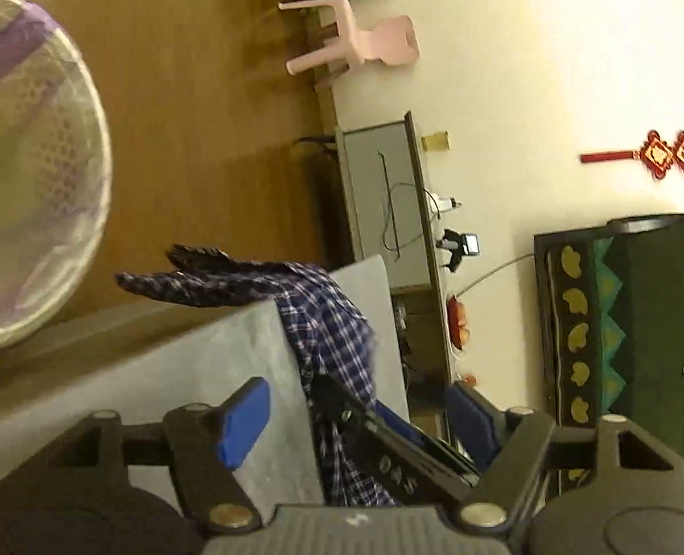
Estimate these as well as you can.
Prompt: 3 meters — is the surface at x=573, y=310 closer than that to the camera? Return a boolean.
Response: true

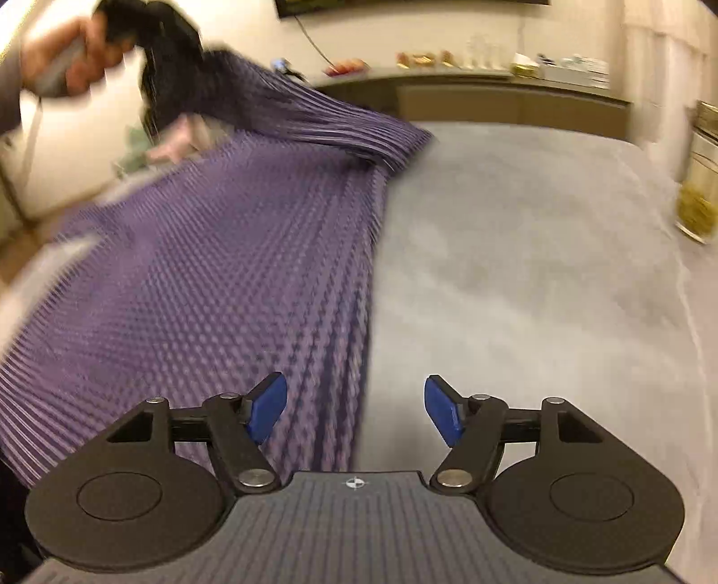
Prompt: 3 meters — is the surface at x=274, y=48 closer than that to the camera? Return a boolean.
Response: true

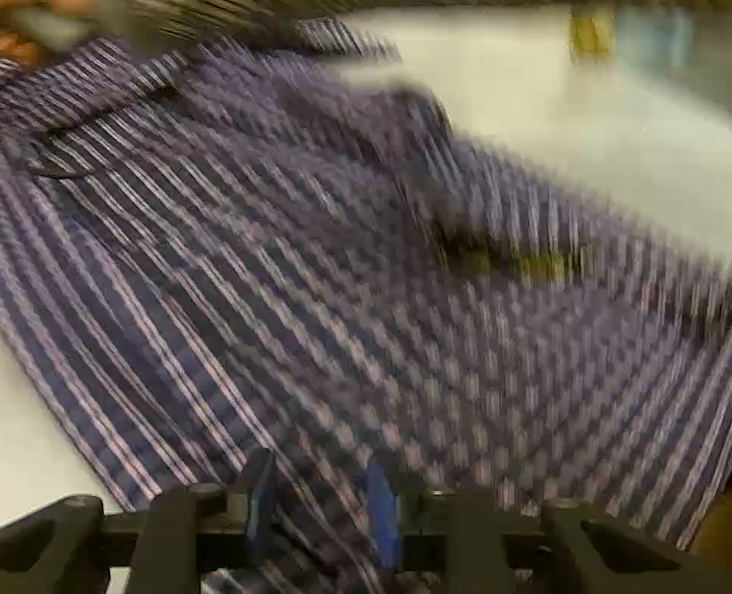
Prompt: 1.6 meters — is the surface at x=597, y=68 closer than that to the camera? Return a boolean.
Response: true

